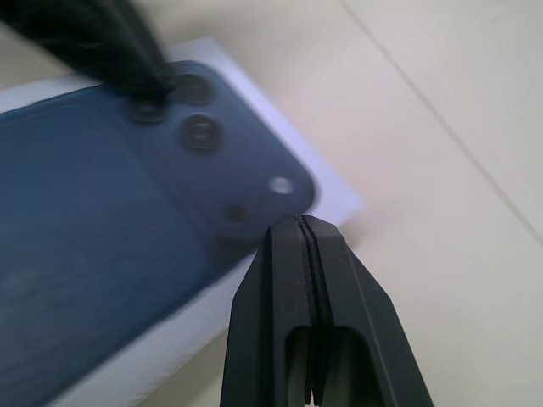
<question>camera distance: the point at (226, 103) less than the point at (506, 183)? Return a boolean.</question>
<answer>true</answer>
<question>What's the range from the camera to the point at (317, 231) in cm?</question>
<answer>7.7</answer>
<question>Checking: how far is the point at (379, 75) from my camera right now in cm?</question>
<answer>20.6</answer>
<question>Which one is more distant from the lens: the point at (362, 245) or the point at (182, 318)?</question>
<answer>point at (362, 245)</answer>
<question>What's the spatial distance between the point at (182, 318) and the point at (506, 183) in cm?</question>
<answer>20.0</answer>
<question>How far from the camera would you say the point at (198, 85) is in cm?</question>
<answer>13.7</answer>
